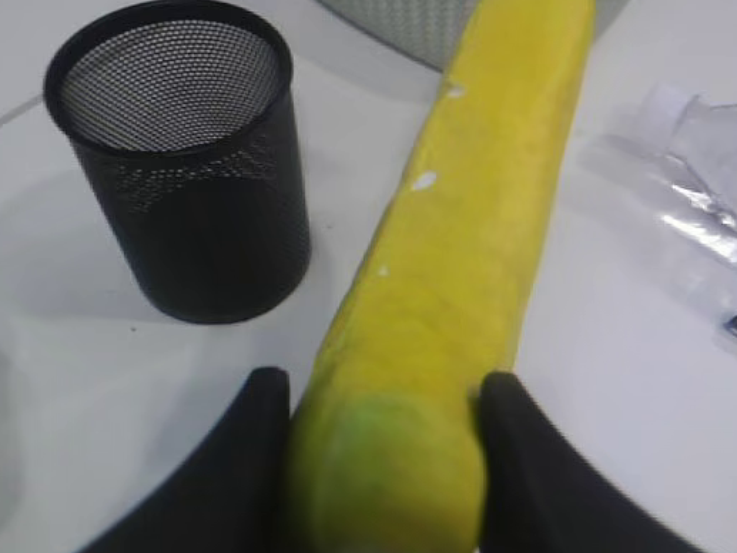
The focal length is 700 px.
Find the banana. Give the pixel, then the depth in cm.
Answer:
(461,290), 12.3 cm

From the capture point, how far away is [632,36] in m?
0.411

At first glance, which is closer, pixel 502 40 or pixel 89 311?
pixel 502 40

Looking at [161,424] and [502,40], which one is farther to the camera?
[161,424]

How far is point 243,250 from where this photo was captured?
0.263 metres

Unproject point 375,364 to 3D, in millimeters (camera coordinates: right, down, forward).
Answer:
(1, 13, 106)

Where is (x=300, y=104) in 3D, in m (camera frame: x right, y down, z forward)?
(-0.037, -0.093, 0.375)

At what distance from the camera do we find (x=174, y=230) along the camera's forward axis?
0.803 ft

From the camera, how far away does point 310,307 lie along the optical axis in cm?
30.1

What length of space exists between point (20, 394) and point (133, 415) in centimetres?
4.6

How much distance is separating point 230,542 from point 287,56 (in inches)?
7.68

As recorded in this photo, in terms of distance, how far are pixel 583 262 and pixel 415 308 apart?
21.7 centimetres

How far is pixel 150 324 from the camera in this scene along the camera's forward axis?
29.5cm

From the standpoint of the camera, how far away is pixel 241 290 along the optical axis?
28.1 cm

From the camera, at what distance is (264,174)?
0.242m

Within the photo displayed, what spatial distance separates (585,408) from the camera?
27.6 centimetres

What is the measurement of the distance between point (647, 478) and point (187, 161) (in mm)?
196

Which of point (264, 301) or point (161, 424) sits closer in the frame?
point (161, 424)
